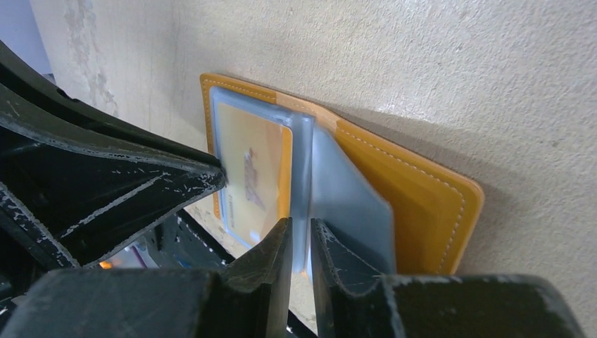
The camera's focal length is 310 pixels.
**Suppose the picture is rotated 270 degrees clockwise. Is the card holder seen at <434, 198> then in the top or bottom half?
1. bottom 2. top**
2

**Suppose the robot wants the card holder seen at <434, 198> to leave its view as fast as possible. Should it rotate the camera left or right?
1. right 2. left**
2

